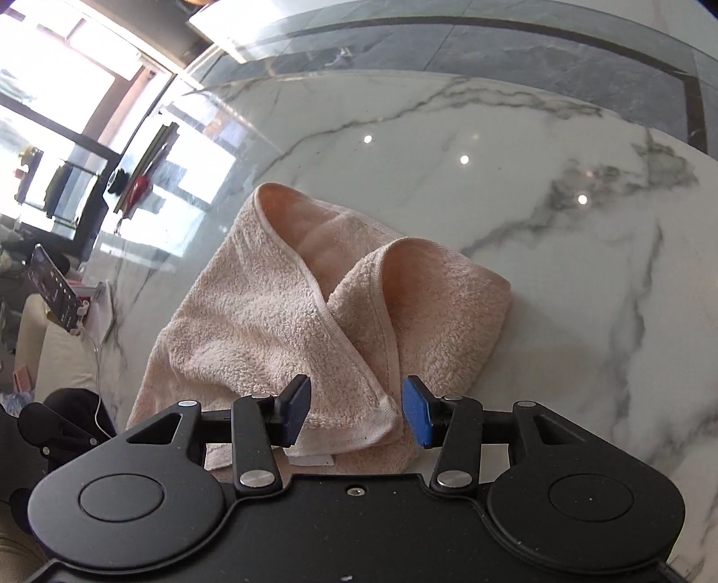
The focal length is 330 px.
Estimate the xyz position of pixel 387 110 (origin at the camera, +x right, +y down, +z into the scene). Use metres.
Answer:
(0.026, -0.162, 0.251)

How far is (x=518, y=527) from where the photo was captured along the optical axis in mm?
42

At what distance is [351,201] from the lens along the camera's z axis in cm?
24.4

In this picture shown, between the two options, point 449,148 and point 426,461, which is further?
point 449,148

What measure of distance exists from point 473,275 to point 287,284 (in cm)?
11.8

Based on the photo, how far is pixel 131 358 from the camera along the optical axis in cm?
35.9

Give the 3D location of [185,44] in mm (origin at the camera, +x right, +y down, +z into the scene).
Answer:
(-1308, -1957, 1726)

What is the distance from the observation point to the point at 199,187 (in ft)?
1.19

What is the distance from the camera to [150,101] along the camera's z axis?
2001 mm

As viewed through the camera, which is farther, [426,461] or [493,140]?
[493,140]

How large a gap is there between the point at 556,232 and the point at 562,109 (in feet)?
0.34

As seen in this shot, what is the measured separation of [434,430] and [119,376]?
454 millimetres

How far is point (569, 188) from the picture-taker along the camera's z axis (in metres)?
0.17

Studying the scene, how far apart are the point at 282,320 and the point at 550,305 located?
0.16 meters

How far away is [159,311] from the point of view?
13.40 inches

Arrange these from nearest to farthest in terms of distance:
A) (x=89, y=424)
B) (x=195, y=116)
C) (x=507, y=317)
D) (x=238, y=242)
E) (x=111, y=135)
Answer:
(x=507, y=317) → (x=238, y=242) → (x=89, y=424) → (x=195, y=116) → (x=111, y=135)

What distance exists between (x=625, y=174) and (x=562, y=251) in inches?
2.99

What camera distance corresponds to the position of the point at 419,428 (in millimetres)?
97

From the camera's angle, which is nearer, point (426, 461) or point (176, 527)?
point (176, 527)

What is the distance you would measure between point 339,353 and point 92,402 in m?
0.50

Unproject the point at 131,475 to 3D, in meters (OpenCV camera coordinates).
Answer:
(-0.045, 0.035, 0.049)

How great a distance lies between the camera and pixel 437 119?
0.23 meters

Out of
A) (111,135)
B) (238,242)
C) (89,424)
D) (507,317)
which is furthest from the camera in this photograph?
(111,135)
